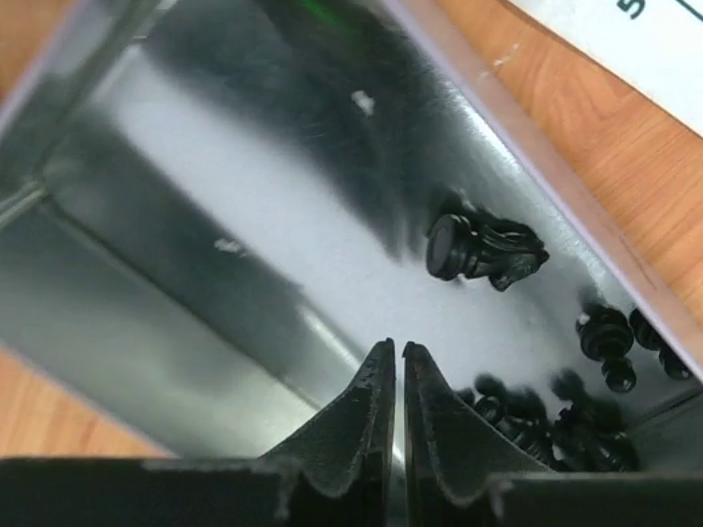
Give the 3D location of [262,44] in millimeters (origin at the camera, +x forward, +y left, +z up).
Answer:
(140, 21, 51)

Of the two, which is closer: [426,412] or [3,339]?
[426,412]

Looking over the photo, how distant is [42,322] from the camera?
14.4 cm

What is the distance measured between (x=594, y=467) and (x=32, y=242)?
0.179m

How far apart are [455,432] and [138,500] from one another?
0.061m

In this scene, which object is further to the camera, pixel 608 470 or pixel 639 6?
pixel 608 470

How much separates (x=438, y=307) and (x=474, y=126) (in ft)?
0.187

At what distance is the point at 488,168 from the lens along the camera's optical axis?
149 millimetres

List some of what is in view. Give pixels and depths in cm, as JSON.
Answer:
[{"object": "tin floor", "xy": [230, 188], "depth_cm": 16.1}]

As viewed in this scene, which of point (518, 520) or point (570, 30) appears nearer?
point (518, 520)

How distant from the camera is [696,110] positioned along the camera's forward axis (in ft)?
0.443

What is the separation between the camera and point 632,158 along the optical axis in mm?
145

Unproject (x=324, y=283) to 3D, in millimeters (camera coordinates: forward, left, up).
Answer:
(174, 8, -6)

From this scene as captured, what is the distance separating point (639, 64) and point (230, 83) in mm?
98

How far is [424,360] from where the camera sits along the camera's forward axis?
12.6cm

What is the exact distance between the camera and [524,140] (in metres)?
0.129

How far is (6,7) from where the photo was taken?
0.147m

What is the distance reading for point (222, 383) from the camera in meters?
0.178
